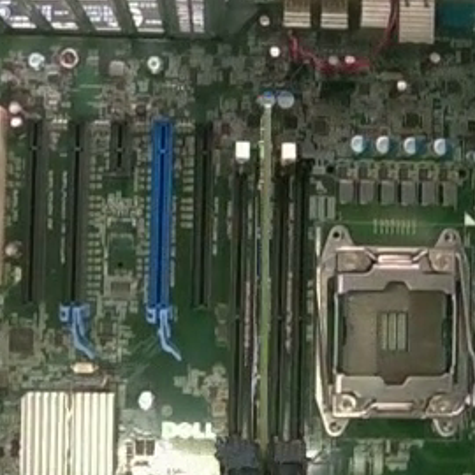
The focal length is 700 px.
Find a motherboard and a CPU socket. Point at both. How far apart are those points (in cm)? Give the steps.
Motherboard: at (203, 241), depth ≈ 33.6 cm
CPU socket: at (394, 347), depth ≈ 34.1 cm
Gap in the image plane ≈ 10.8 cm
Depth gap = 34.1 - 33.6 = 0.5 cm
Straight-line distance = sqrt(gap in the image plane^2 + depth gap^2) = sqrt(10.8^2 + 0.5^2) = 10.8 cm
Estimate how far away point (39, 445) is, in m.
0.329
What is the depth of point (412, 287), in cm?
34.0
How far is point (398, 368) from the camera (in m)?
0.341
